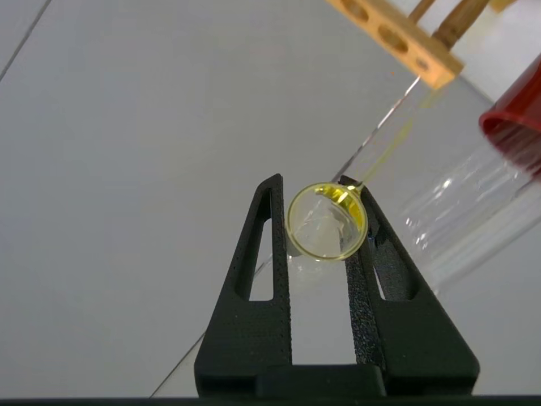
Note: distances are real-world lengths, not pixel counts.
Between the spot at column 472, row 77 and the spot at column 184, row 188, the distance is three hundred fifty-two millimetres.
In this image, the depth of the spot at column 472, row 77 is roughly three hundred eighty-four millimetres.
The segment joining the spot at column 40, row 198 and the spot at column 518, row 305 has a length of six hundred twelve millimetres.
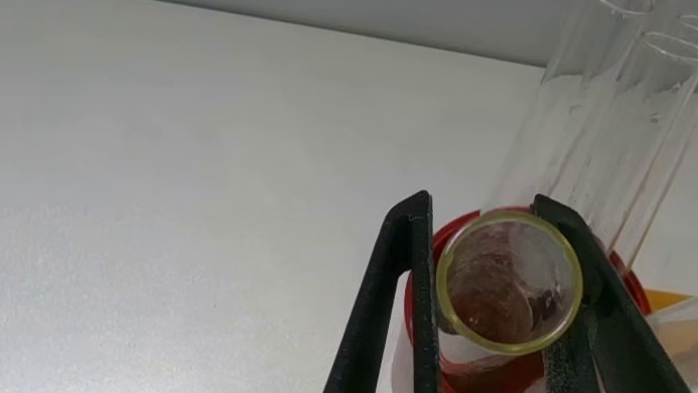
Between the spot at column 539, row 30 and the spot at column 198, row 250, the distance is two hundred twenty-nine millimetres.
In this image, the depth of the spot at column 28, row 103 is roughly three hundred sixty-five millimetres.
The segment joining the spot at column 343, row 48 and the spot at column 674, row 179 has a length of two hundred seven millimetres.
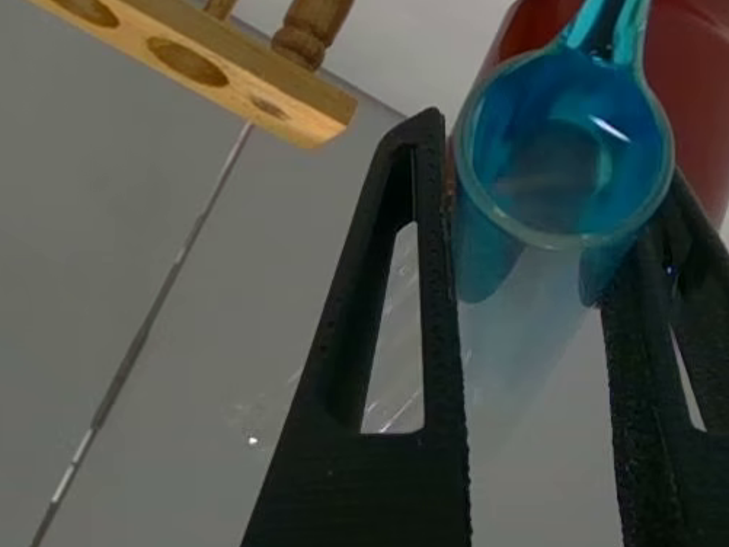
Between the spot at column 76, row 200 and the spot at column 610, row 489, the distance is three hundred nineteen millimetres.
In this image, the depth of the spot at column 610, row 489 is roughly five hundred twenty-three millimetres.
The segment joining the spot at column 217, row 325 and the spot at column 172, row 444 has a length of fifty-six millimetres.
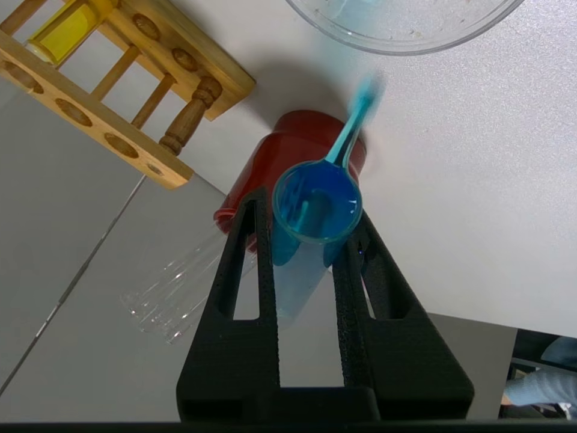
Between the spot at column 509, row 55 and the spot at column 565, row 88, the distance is twenty-nine millimetres.
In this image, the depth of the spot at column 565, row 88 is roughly one hundred seventy-four millimetres.
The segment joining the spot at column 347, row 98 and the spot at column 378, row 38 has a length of ninety-one millimetres.
